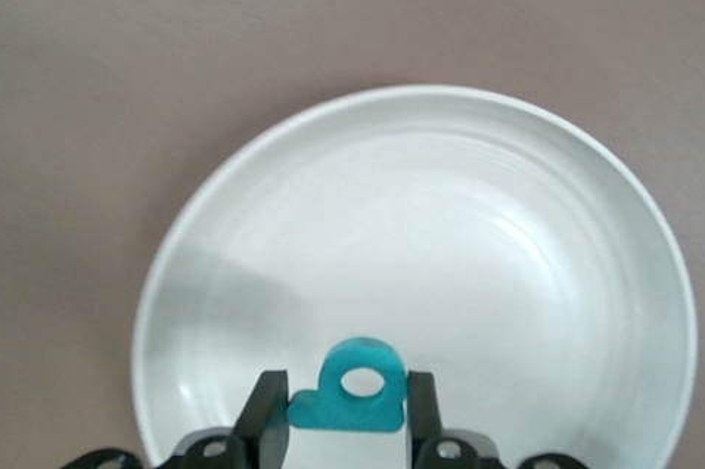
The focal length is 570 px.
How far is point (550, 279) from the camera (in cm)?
21.8
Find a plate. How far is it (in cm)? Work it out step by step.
Pixel: (447, 223)
Edge pixels: (154, 263), (692, 306)
Apparent size = √((692 - 154)² + (306 - 263)²) = 540 px
Physical size ≈ 18.7 cm
Distance = focal length · physical size / apparent size = 570 · 18.7 / 540 = 19.7 cm
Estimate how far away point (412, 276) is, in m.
0.214
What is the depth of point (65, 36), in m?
0.197
